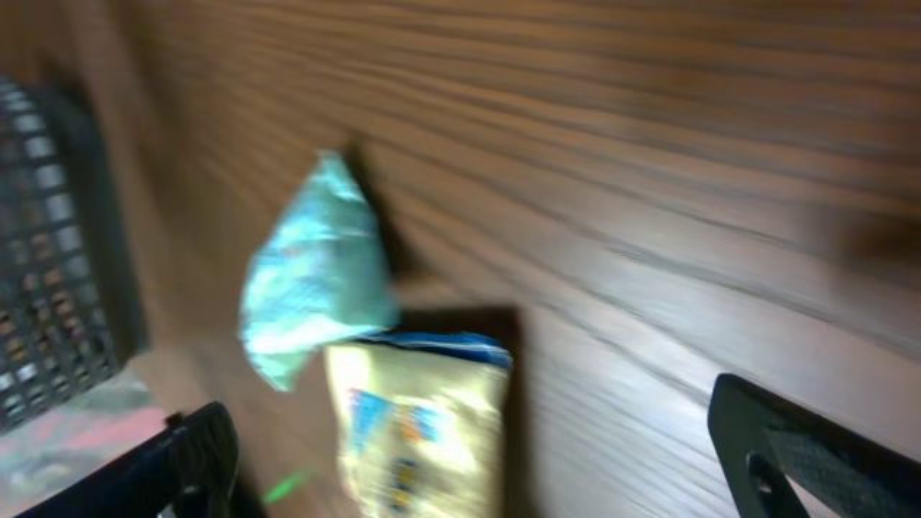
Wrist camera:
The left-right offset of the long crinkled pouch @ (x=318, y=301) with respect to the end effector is 5.8cm to the left.
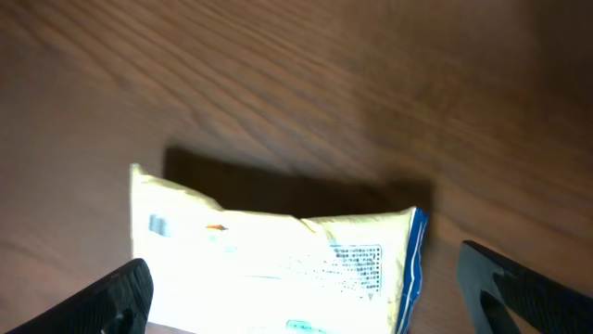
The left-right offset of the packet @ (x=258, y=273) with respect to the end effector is 2.4cm to the left.
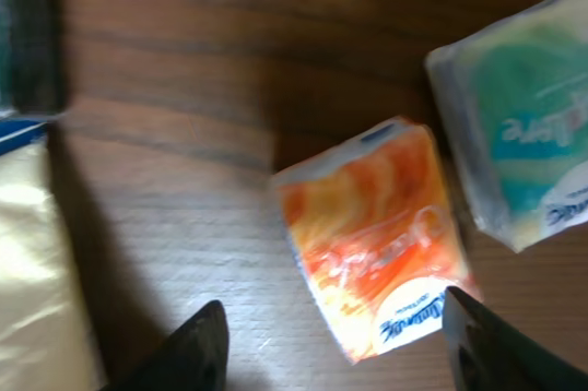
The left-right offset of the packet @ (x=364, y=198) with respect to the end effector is 1.2cm to the right.
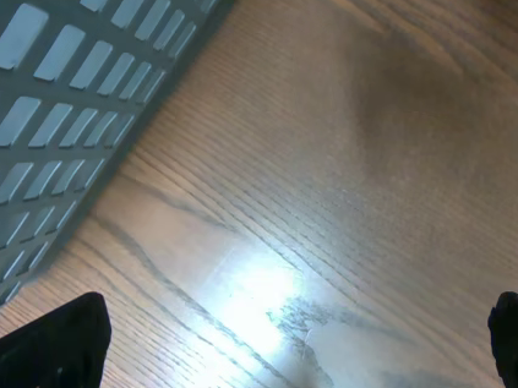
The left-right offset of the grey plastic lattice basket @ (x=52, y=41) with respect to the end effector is 9.8cm to the left.
